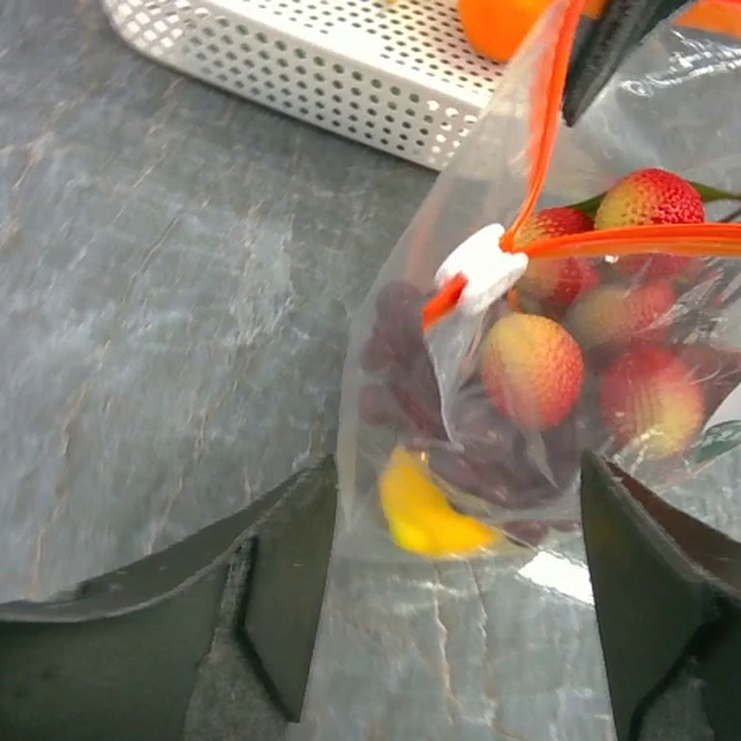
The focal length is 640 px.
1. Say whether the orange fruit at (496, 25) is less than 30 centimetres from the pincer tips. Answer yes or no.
no
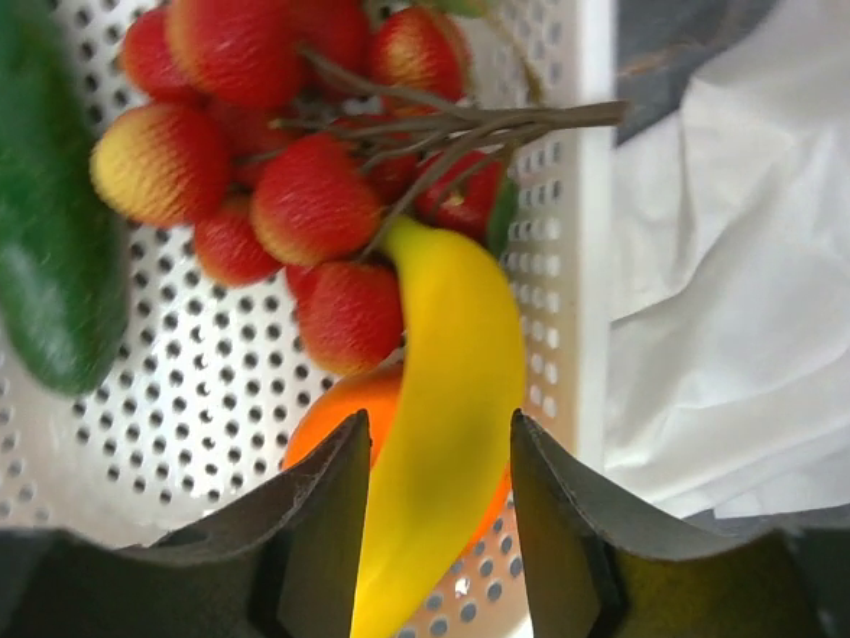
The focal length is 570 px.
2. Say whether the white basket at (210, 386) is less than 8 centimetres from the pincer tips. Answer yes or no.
no
